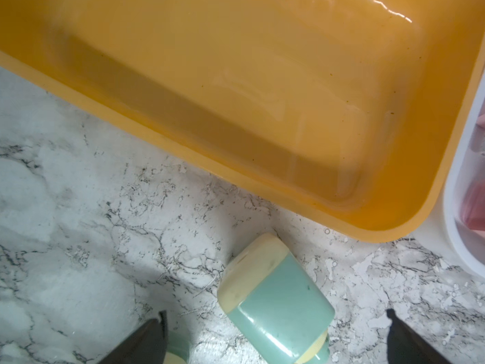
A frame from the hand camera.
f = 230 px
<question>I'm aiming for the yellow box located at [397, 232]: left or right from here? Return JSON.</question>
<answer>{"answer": "right"}</answer>
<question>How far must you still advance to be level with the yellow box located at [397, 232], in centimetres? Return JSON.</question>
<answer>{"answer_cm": 6.9}</answer>
